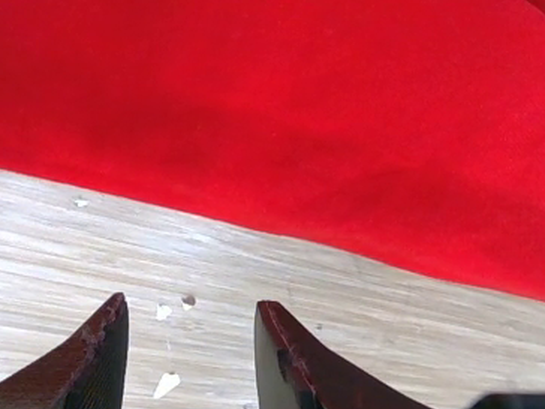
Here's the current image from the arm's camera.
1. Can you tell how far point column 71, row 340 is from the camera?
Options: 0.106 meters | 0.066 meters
0.106 meters
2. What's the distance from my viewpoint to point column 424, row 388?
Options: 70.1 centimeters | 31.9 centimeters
31.9 centimeters
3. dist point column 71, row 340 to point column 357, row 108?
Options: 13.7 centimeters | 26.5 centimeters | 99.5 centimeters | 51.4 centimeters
13.7 centimeters
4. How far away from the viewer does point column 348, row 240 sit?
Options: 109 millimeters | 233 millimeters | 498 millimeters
233 millimeters
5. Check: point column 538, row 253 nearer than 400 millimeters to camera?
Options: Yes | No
Yes
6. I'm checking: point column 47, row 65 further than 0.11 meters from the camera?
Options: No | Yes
Yes
